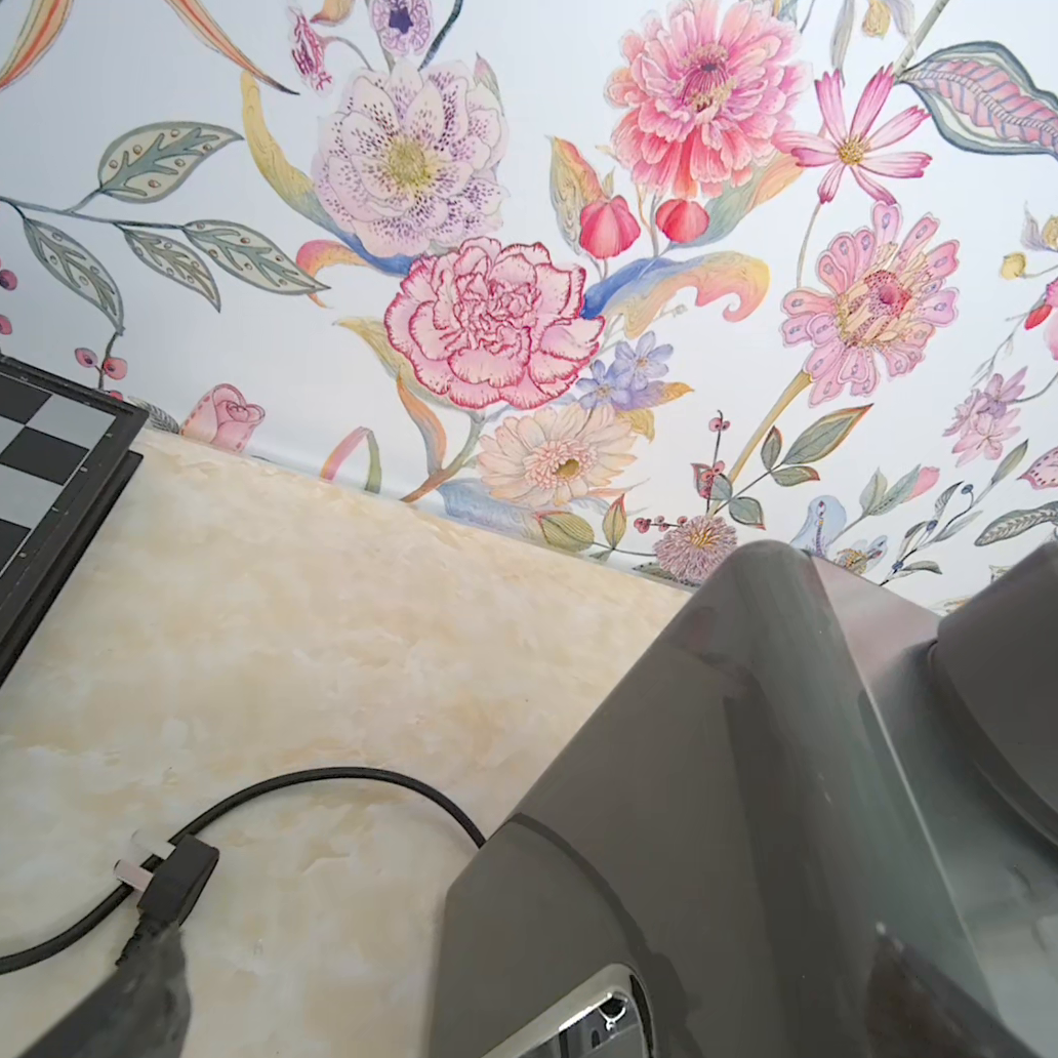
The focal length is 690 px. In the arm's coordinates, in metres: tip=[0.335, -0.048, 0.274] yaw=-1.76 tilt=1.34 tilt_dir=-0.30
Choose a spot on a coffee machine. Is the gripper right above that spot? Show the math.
Coffee machine: pixel (779, 842)
Going straight down, the gripper lands: below the image
Gap right in the image ≈ 0.062 m
Gap up in the image ≈ 0.038 m
Image right, in the arm's axes = (cos(yaw), sin(yaw)) = (cos(-1.76), sin(-1.76)) = (-0.188, -0.982)
Image up, in the arm's axes = (-sin(yaw), cos(yaw)) = (0.982, -0.188)
Move = gap right · image right + gap up · image up = 0.062 · (-0.188, -0.982) + 0.038 · (0.982, -0.188) = (0.026, -0.068) m
New position = tip + move = (0.335, -0.048) + (0.026, -0.068) = (0.361, -0.116) m
Length of the move = √(0.026² + (-0.068)²) = 0.073 m
Lined up (within 0.02 m)? 0.073 ≥ 0.02, so no
